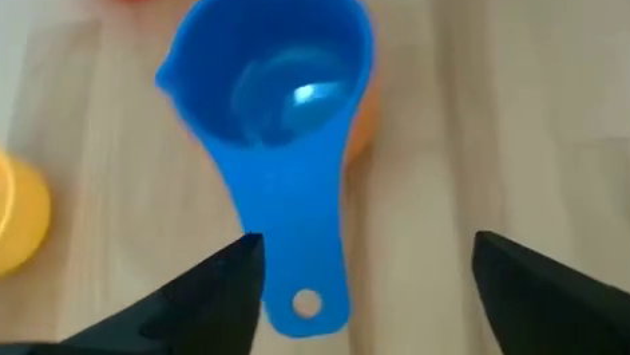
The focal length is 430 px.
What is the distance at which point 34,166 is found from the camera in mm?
237

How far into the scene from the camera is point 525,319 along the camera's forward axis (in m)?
0.081

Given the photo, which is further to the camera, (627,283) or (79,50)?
(79,50)

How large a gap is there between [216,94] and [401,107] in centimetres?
8.6

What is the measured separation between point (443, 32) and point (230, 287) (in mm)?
179

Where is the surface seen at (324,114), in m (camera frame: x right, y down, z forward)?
(0.004, -0.029, 0.199)

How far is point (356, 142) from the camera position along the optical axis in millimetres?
188

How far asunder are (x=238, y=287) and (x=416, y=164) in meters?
0.130

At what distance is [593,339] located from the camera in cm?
6.2

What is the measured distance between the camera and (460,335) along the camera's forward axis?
172 millimetres

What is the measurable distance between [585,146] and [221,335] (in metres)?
0.176

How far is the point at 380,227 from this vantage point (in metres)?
0.191

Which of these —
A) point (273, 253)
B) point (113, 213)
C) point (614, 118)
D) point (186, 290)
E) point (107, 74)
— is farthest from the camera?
point (107, 74)

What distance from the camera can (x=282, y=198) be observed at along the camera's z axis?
14.7 cm

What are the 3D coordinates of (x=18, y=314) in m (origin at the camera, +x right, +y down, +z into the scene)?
(-0.145, 0.067, 0.213)

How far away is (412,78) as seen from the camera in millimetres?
209

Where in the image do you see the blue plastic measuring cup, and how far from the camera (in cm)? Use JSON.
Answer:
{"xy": [276, 98], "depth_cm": 20.5}

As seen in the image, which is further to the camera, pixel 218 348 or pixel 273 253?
pixel 273 253
